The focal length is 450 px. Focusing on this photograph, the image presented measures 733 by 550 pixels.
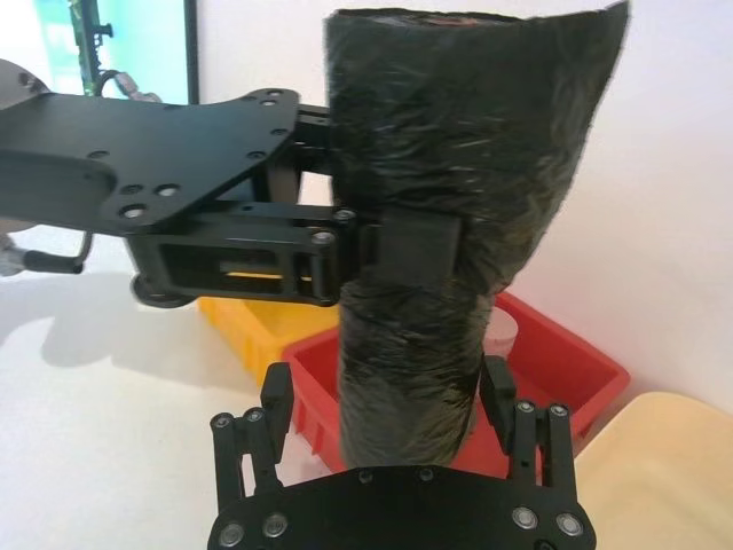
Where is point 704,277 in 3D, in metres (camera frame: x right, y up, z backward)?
(0.248, -0.002, -0.328)

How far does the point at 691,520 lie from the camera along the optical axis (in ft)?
1.112

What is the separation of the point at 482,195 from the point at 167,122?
0.104m

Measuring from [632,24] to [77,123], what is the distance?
14.18 inches

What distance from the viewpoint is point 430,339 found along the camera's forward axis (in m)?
0.133

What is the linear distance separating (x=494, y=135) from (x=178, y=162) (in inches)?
3.33

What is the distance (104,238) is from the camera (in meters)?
0.544

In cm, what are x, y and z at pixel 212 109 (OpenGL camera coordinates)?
(-5.3, 5.6, -15.2)

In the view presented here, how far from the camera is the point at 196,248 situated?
0.357 feet

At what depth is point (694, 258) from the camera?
12.98 inches

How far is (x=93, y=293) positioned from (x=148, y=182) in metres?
0.416

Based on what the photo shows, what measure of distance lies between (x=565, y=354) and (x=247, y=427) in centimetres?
34.0

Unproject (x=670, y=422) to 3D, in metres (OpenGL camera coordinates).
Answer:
(0.239, -0.116, -0.352)

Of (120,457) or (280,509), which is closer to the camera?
(280,509)

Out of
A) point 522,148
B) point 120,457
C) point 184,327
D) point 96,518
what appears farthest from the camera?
point 184,327

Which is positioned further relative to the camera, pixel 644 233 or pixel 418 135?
pixel 644 233

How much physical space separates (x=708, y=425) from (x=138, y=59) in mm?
1367

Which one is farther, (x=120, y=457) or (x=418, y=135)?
(x=120, y=457)

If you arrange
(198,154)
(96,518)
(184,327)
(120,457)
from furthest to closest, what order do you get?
(184,327)
(120,457)
(96,518)
(198,154)

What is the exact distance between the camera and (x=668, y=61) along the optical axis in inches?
12.21

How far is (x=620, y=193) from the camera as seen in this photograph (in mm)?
357

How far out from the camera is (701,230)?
1.055 ft

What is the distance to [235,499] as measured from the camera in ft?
0.389
